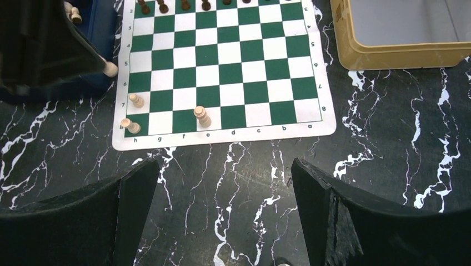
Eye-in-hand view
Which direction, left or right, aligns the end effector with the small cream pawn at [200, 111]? left
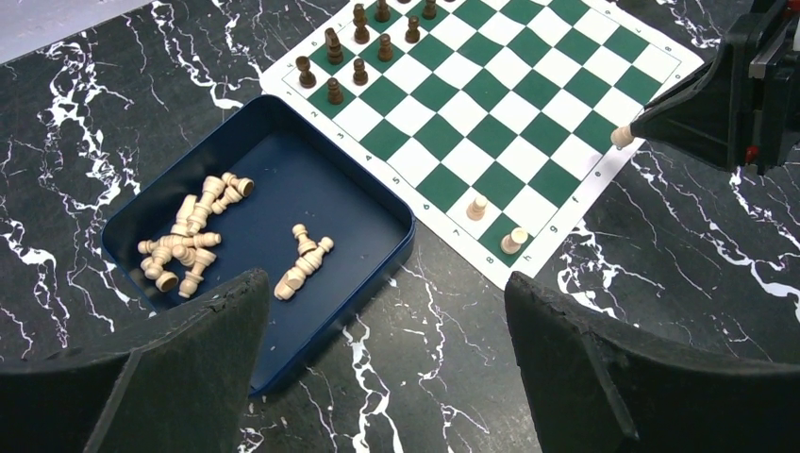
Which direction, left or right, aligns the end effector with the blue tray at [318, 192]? left
